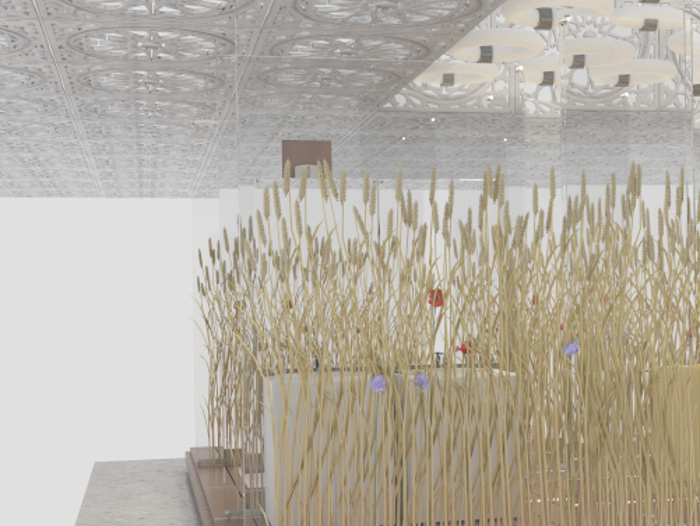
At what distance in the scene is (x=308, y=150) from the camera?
4.62m

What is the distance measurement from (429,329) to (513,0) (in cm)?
131

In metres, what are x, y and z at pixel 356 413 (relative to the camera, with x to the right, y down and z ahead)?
(0.03, 0.56, 4.61)

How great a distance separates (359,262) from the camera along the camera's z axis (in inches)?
183

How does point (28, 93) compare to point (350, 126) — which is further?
point (28, 93)

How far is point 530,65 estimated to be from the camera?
4776 mm

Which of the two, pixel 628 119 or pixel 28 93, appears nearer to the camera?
pixel 628 119

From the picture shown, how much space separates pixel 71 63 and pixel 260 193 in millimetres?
4120

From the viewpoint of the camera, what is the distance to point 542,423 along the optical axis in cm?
473

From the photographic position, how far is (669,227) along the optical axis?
4846mm

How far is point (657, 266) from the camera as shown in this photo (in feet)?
15.8

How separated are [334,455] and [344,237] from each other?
810 mm

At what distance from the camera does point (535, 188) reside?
4.76 metres

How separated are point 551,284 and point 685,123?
33.7 inches

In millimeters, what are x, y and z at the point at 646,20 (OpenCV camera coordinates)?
(1171, -960, 4860)

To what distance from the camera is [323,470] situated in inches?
181

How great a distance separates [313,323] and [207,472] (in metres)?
4.76

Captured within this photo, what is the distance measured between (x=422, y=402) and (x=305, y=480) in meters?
0.52

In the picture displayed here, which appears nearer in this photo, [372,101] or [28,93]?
[372,101]

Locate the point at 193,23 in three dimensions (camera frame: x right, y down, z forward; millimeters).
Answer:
(-873, -1345, 7131)

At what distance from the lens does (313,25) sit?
4647mm
